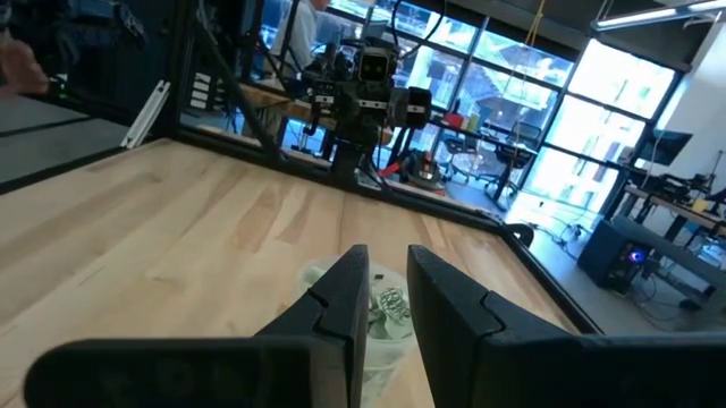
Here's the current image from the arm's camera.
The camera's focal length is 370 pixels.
- Which is nearer in depth, the spot at pixel (356, 91) or the spot at pixel (665, 306)?
- The spot at pixel (356, 91)
- Compare the spot at pixel (676, 162) with the spot at pixel (134, 19): which one is closer to the camera?
- The spot at pixel (134, 19)
- So how far is the spot at pixel (665, 306) from the spot at pixel (134, 19)? No need to be exact.
- Approx. 3.9m
- What is the depth value of the spot at pixel (596, 203)? No need to be exact.
- Approx. 4.3m
- Depth reading at the spot at pixel (667, 90)? No need to be exact.
- Approx. 3.9m
- depth from camera for the spot at pixel (562, 240)
No need to be exact.
- Approx. 3.8m
